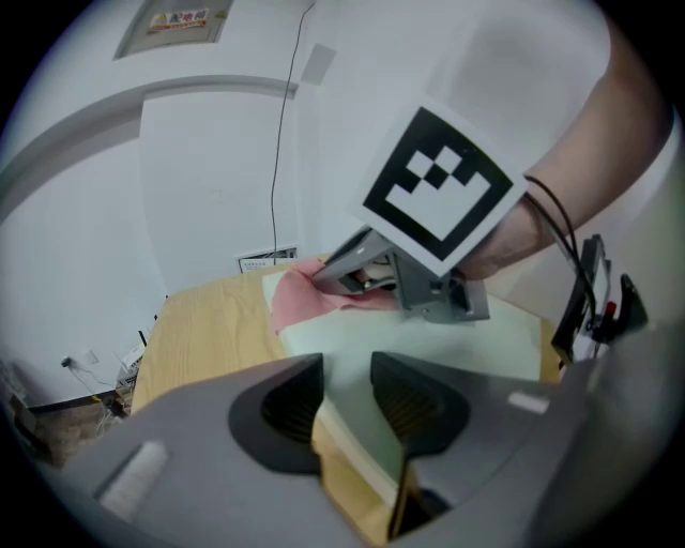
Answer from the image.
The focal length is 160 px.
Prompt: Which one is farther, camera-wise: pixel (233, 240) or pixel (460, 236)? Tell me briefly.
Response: Of pixel (233, 240) and pixel (460, 236), the one farther from the camera is pixel (233, 240).

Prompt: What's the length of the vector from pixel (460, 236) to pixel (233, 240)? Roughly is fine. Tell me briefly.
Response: As the crow flies, pixel (460, 236) to pixel (233, 240) is 78 cm.

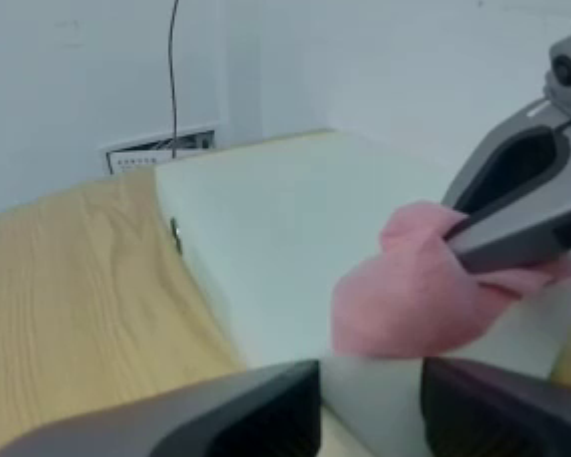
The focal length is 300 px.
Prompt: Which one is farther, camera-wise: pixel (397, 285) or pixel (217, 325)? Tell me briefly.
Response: Of pixel (397, 285) and pixel (217, 325), the one farther from the camera is pixel (217, 325).

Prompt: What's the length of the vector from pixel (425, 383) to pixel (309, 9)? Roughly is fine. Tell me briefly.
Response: As the crow flies, pixel (425, 383) to pixel (309, 9) is 69 cm.

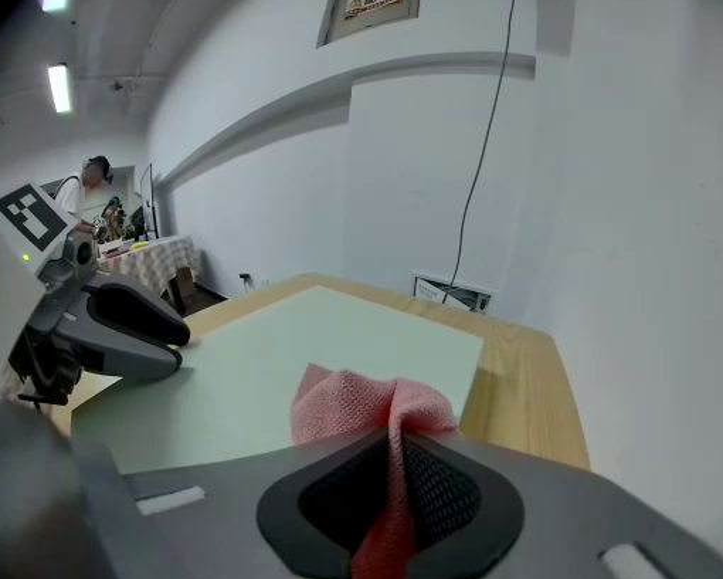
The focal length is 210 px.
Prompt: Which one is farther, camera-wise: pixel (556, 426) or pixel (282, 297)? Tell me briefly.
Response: Of pixel (556, 426) and pixel (282, 297), the one farther from the camera is pixel (282, 297).

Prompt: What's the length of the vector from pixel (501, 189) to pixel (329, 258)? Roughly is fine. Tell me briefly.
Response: As the crow flies, pixel (501, 189) to pixel (329, 258) is 88 cm.

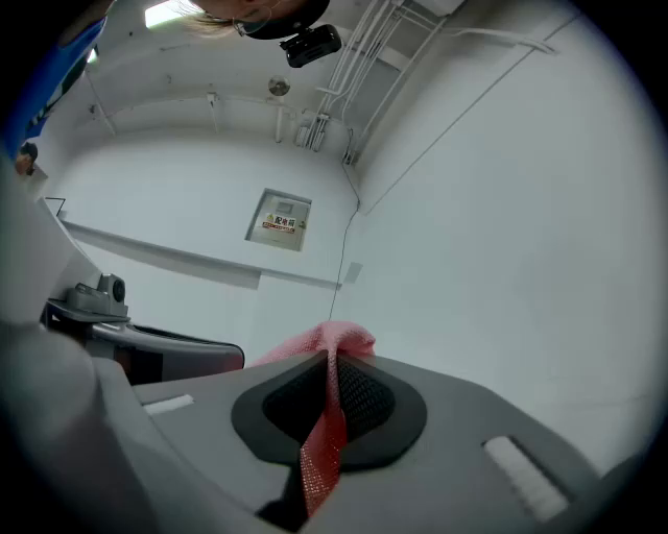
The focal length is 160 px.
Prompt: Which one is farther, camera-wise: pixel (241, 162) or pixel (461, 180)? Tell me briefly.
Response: Of pixel (241, 162) and pixel (461, 180), the one farther from the camera is pixel (241, 162).

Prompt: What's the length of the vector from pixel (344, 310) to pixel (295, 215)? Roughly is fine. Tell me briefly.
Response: As the crow flies, pixel (344, 310) to pixel (295, 215) is 96 cm.

